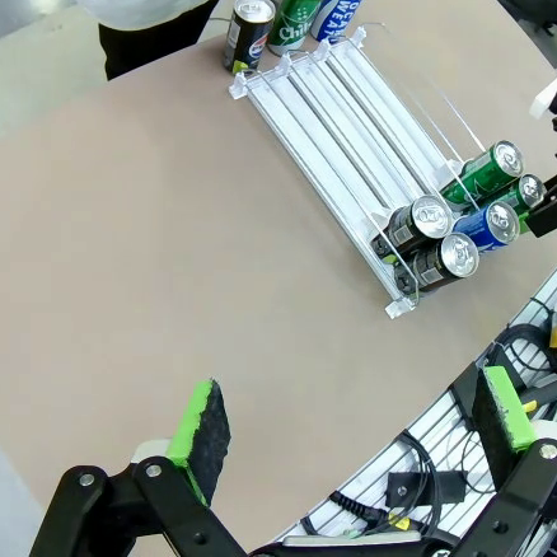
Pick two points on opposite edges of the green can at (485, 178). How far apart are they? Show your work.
Actual size ≈ 5.2 cm
Edge pixels: (473, 159), (494, 193)
Size in the image = √((494 - 473)² + (193 - 159)²) = 40 px
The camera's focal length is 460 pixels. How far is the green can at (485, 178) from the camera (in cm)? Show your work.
Depth = focal length · actual size / size in the image = 460 · 5.2 / 40 = 59.8 cm
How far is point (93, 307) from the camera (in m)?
0.478
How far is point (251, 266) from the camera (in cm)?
54.8
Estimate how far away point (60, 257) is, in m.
0.478
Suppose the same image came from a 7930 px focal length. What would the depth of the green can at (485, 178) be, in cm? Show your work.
Depth = focal length · actual size / size in the image = 7930 · 5.2 / 40 = 1030.9 cm
